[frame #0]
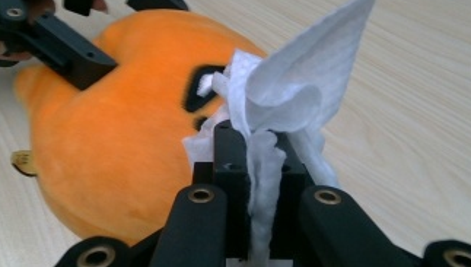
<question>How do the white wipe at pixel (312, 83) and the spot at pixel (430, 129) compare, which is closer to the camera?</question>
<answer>The white wipe at pixel (312, 83).</answer>
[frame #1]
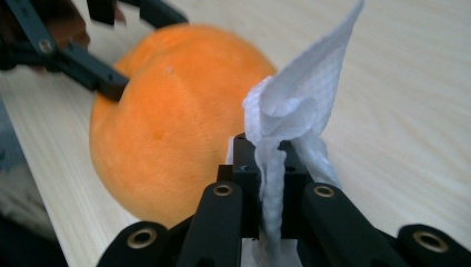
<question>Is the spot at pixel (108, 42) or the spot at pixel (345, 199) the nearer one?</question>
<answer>The spot at pixel (345, 199).</answer>
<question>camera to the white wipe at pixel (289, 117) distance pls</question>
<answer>9.4 cm.</answer>
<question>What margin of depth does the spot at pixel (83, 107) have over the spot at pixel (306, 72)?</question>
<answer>14.8 cm.</answer>
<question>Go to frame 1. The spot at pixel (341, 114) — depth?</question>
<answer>20.1 cm.</answer>
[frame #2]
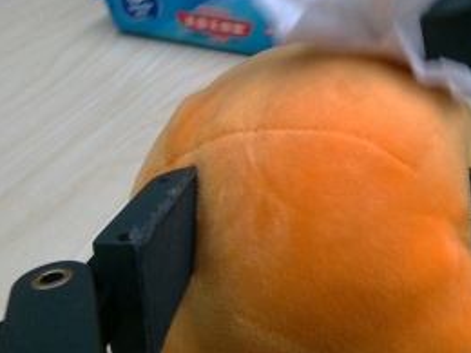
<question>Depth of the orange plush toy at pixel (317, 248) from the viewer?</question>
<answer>7.2 cm.</answer>
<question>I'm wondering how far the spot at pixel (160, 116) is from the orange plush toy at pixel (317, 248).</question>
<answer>21.2 cm.</answer>
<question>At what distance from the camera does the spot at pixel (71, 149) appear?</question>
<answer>24.7 cm.</answer>
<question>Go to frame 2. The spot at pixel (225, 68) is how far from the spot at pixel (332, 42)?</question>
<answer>23.8 cm.</answer>
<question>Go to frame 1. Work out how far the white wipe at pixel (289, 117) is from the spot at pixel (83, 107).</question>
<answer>22.6 cm.</answer>
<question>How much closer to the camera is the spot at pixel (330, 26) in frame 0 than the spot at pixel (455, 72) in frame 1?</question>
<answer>11.4 cm.</answer>
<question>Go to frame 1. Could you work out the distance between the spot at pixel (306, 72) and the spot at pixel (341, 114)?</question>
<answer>12.6 cm.</answer>
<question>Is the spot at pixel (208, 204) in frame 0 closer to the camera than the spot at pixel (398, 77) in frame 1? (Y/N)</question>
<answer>Y.</answer>
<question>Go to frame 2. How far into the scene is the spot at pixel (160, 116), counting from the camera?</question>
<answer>26.7 cm.</answer>
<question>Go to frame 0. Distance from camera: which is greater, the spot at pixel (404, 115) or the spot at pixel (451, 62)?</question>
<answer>The spot at pixel (451, 62).</answer>
